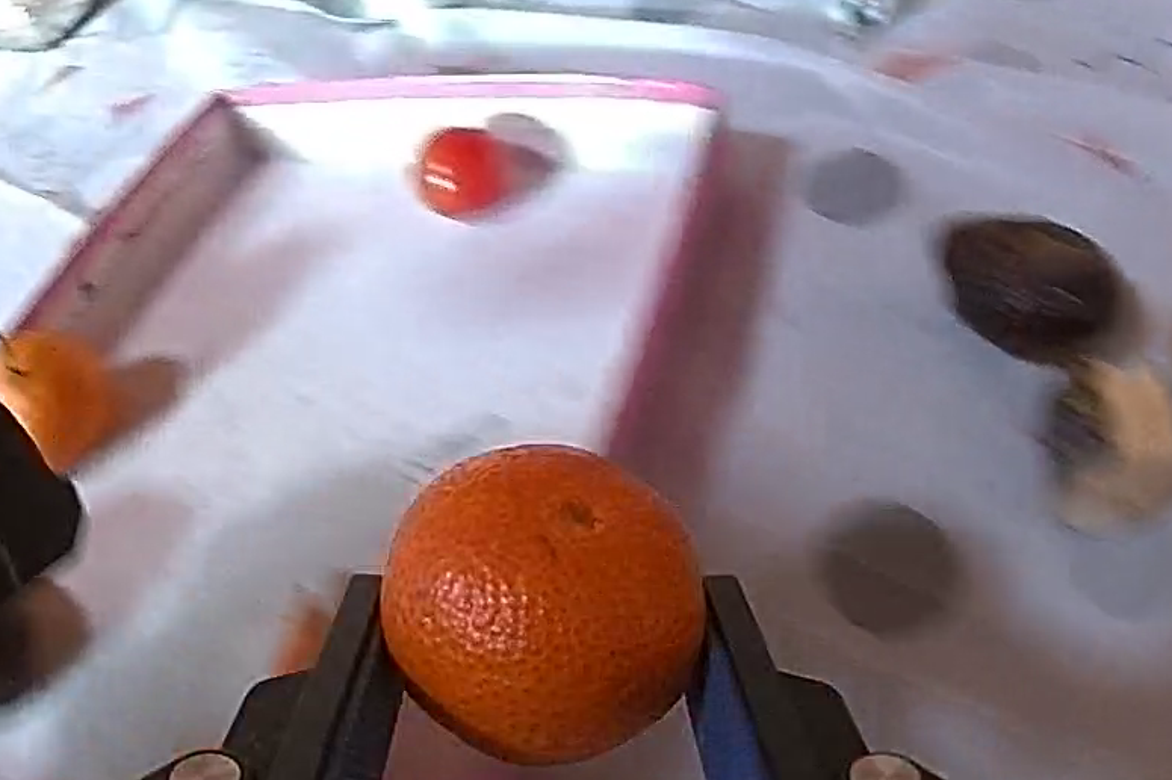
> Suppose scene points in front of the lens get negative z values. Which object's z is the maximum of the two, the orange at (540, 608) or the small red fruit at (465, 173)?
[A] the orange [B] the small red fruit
A
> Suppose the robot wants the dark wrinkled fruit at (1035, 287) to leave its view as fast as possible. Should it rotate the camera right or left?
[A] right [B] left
B
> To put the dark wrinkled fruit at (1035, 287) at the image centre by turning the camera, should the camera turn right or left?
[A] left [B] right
B
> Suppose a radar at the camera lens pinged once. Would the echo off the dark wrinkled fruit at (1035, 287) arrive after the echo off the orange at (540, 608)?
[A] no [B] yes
B
